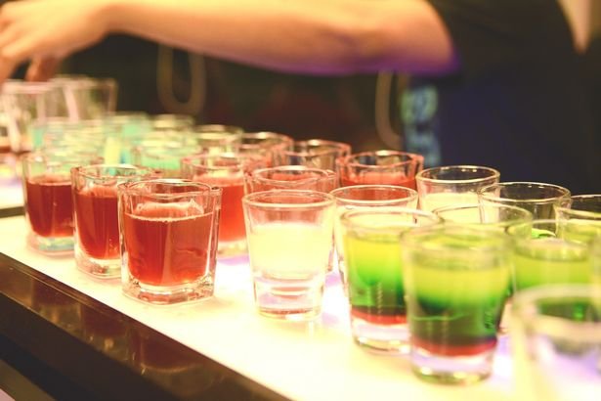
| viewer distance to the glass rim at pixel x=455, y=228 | 57.7 cm |
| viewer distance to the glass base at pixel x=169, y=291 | 66.3 cm |
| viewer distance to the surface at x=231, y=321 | 63.7 cm |
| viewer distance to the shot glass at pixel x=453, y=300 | 55.1 cm |
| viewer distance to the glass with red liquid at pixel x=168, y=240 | 65.6 cm |
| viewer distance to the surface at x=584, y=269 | 56.0 cm |
